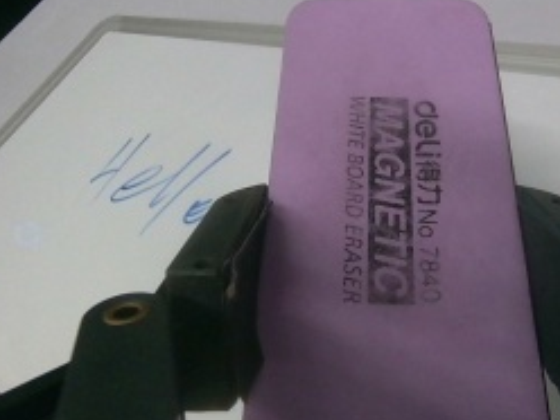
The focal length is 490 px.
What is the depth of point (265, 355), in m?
0.082
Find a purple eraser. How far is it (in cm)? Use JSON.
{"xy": [398, 385], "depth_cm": 7.8}
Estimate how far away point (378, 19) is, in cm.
10.6
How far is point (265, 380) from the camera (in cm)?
8.0
